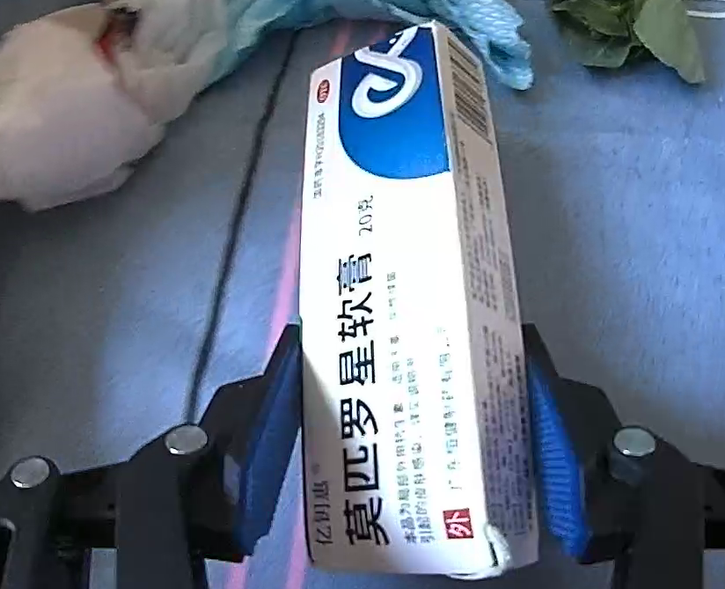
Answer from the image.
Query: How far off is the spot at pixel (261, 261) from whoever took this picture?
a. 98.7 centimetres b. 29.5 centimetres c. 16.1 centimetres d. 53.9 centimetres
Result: c.
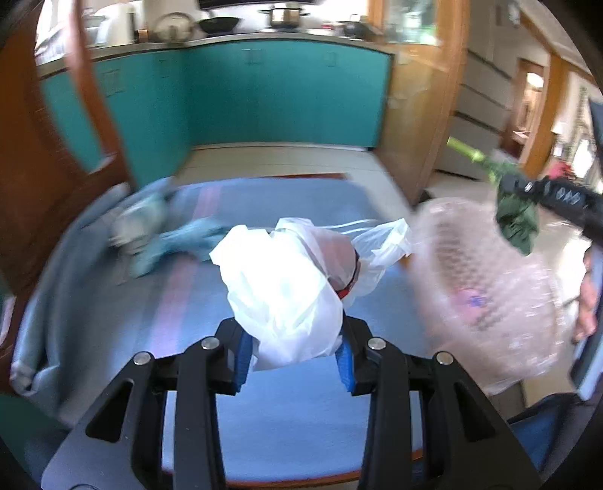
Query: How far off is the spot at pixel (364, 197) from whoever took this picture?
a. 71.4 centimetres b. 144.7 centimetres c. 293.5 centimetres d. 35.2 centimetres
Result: d.
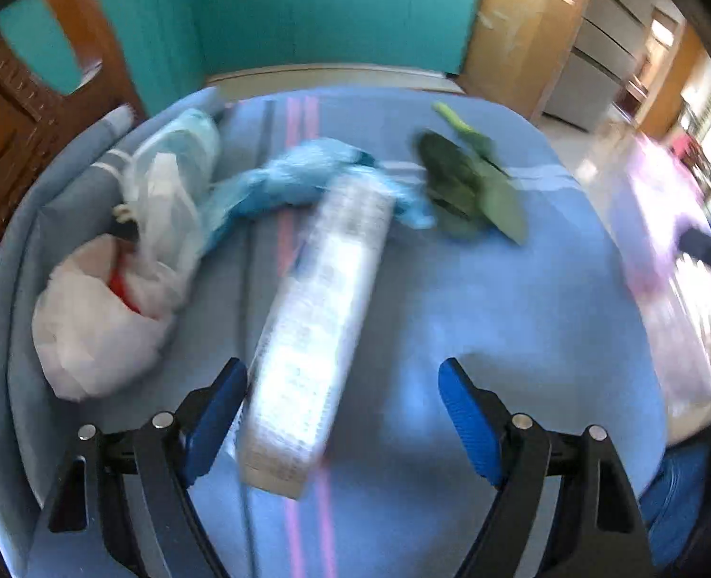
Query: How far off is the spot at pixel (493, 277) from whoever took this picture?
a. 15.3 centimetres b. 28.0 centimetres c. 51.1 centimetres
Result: a.
